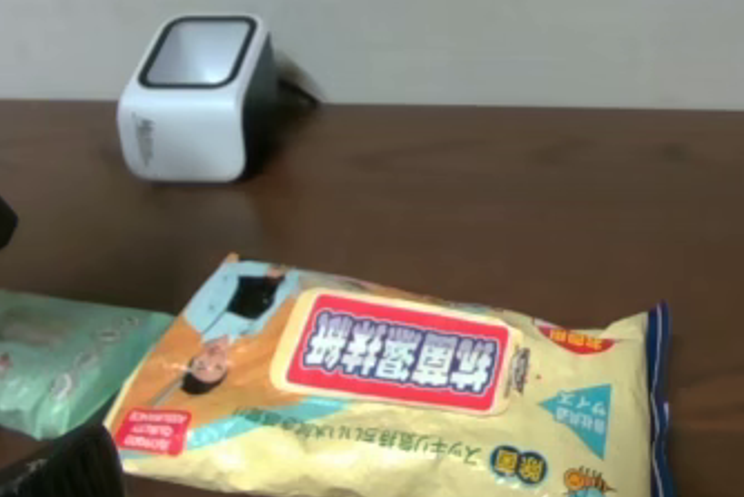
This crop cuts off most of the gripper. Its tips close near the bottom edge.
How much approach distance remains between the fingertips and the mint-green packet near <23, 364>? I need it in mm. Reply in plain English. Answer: Moving straight along its axis, the tool tip reaches the level of the mint-green packet near <23, 364> after 178 mm.
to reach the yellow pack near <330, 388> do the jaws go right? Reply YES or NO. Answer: NO
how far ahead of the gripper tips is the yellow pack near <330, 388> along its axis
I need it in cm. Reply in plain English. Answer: Measured along the approach axis, the fingertips are short of the yellow pack near <330, 388> by 14.8 cm.
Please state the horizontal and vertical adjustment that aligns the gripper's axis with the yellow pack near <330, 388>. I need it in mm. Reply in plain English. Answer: To line the gripper up with the yellow pack near <330, 388> in its own frame, it should move 53 mm left and 101 mm down.
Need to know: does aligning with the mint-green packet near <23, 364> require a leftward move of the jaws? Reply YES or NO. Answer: YES
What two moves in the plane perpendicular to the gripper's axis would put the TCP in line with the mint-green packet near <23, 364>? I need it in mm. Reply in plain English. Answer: In the gripper's frame, pointing the fingers straight at the mint-green packet near <23, 364> calls for a shift of 191 mm left and 113 mm down.
